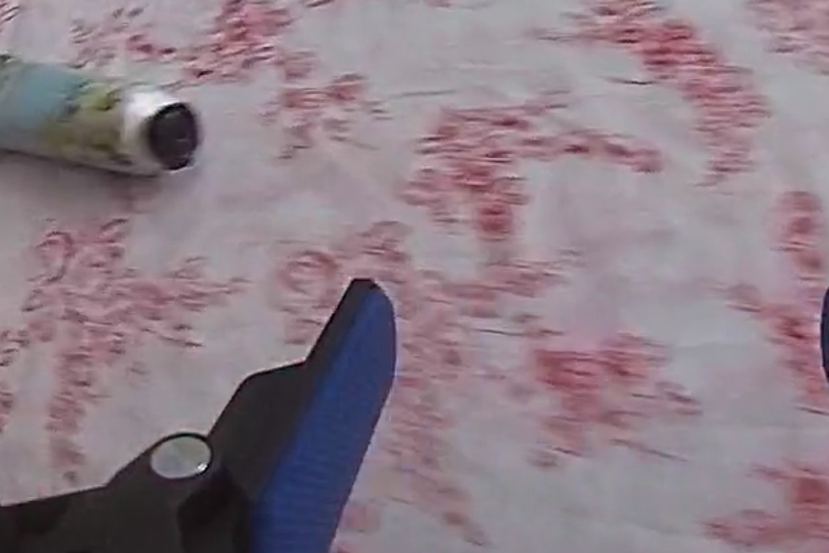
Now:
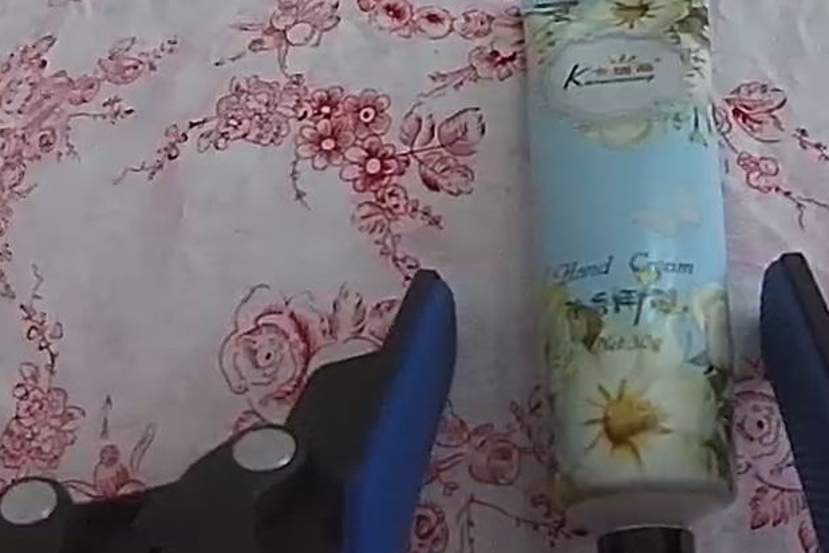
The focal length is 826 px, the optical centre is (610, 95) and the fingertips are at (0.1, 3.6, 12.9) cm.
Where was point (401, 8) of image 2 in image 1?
[150, 46]
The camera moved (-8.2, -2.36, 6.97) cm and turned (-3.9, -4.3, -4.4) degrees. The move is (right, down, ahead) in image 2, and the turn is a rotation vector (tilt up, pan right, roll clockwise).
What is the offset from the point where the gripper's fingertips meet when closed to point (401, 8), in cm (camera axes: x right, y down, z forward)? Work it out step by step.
Match in image 1: (150, 46)
Lens distortion: too large to triangulate
Estimated depth: about 17.2 cm
Right of the camera: about -4.5 cm
Down from the camera: about -1.9 cm
From the fingertips = (right, down, depth) - fingertips = (-4.5, -1.9, 17.2) - (0.1, 3.6, 12.9) = (-4.6, -5.5, 4.3) cm
Is that point where the fingertips would close? no
